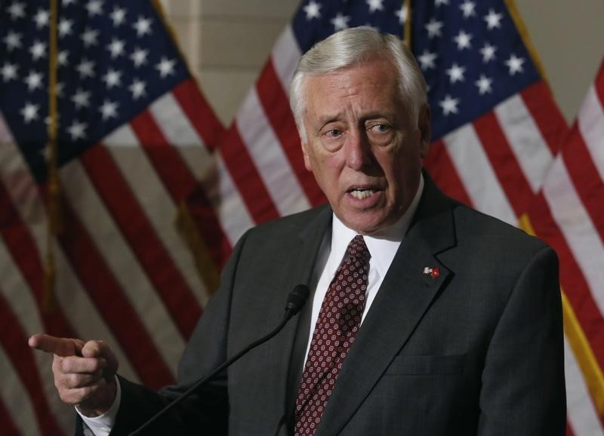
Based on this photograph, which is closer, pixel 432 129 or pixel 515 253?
pixel 515 253

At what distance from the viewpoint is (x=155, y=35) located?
8016mm

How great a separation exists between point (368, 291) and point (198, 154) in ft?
14.2

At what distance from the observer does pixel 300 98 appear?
392 cm

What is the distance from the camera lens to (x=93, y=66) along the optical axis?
315 inches

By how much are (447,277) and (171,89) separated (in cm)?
450

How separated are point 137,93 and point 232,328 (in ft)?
13.2

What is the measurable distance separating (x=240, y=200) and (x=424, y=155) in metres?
3.79

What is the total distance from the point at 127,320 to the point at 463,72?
1.84 meters

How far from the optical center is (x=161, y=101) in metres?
8.05

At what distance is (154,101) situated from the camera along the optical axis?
8047mm

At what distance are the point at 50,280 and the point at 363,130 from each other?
4172 mm

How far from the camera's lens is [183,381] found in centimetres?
411

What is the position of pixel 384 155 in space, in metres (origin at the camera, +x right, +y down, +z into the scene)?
(0.16, -0.12, 3.70)

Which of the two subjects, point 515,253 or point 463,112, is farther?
point 463,112

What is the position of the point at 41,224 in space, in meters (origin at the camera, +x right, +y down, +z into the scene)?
(-1.05, 0.03, 7.84)

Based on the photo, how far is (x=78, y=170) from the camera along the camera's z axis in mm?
7949

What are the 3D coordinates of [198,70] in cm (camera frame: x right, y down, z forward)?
(-49, -70, 917)

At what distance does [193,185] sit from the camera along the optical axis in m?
8.08

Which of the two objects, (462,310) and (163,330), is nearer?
(462,310)

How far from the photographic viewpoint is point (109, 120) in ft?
26.3
